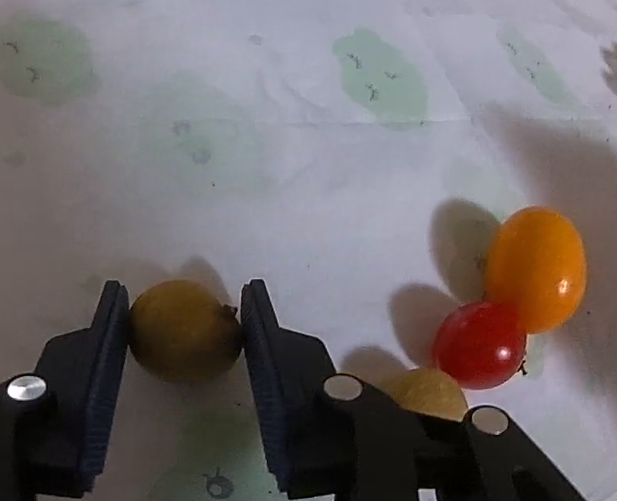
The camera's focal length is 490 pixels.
which of the spot at (x=57, y=276) and the spot at (x=331, y=481) does the camera see from farther away
Use a full sentence.
Answer:
Given the spot at (x=57, y=276) and the spot at (x=331, y=481), the farther one from the lens is the spot at (x=57, y=276).
Of the spot at (x=65, y=313) and the spot at (x=336, y=206), is the latter farther from the camera? Yes or no?
Answer:
Yes
Guess how far the spot at (x=325, y=197) is from the lens. [cm] Use a full sentence.
Answer:
The z-distance from the camera to the spot at (x=325, y=197) is 18 centimetres.
the spot at (x=295, y=67) further from lens than the spot at (x=131, y=188)
Yes or no?
Answer:
Yes
